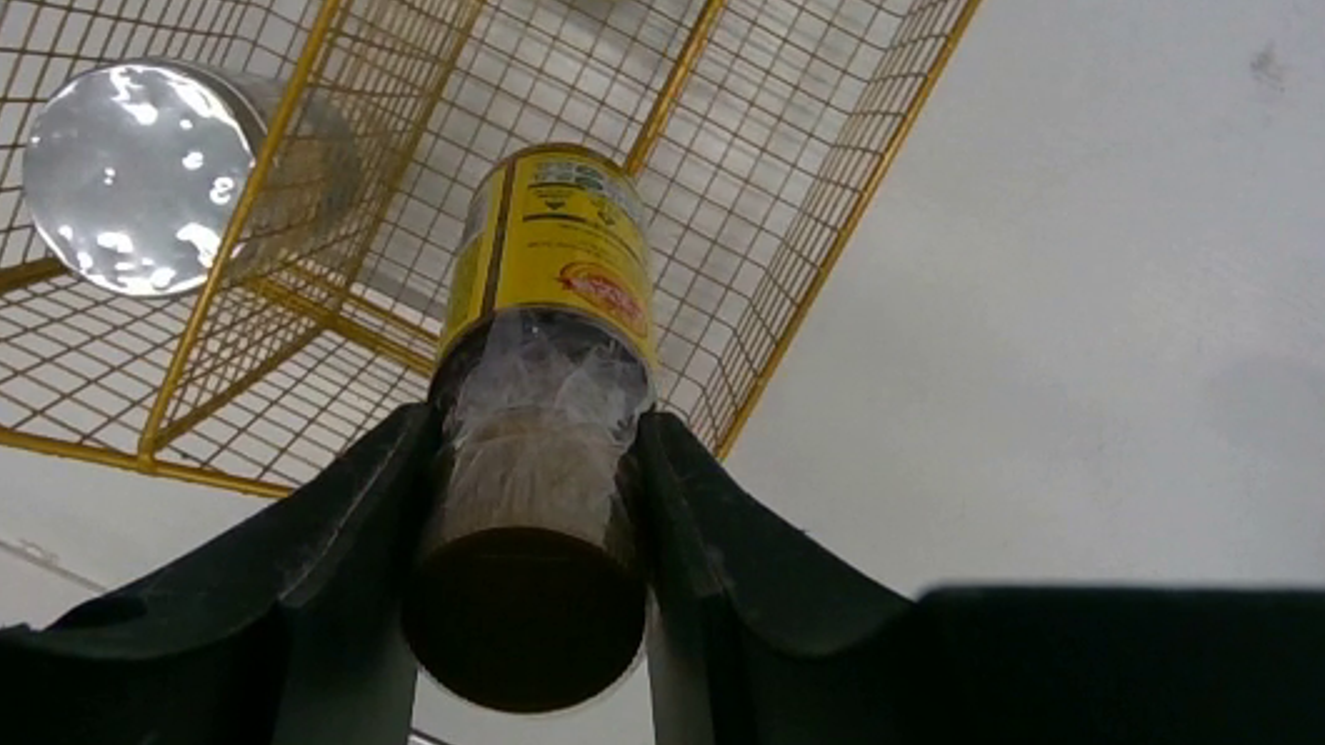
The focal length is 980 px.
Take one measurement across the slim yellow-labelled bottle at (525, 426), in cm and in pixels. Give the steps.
Real size: about 2.8 cm
Opposite edges: (440, 416), (631, 440)
Size in pixels = sqrt((631 - 440)^2 + (440 - 416)^2) = 193 px
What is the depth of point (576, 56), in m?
0.401
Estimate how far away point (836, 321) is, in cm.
42.3
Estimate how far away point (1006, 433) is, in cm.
43.2
